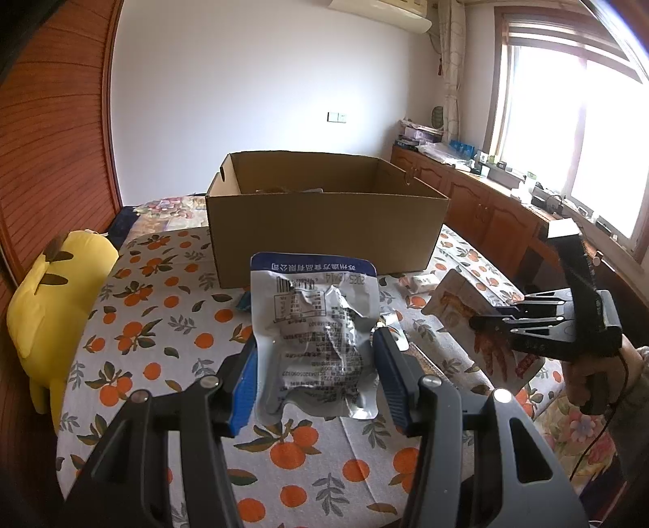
more remote of the open brown cardboard box and the crinkled silver foil pouch: the open brown cardboard box
gripper opening for the crinkled silver foil pouch: 2.0 in
